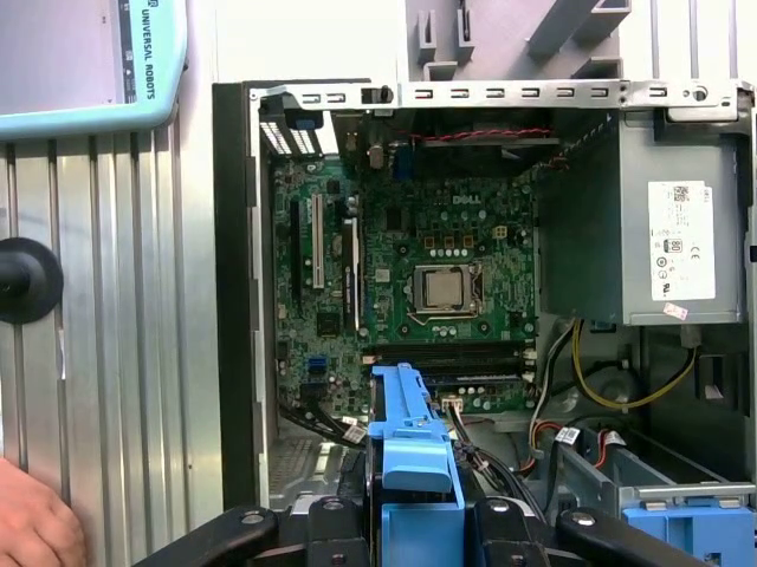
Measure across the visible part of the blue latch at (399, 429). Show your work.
Actual size ≈ 2.6 cm
Opposite edges: (368, 432), (445, 426)
Apparent size = √((445 - 368)² + (432 - 426)²) = 77 px
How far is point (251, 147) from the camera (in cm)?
28.7
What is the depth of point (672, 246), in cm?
30.3
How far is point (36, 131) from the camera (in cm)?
42.0
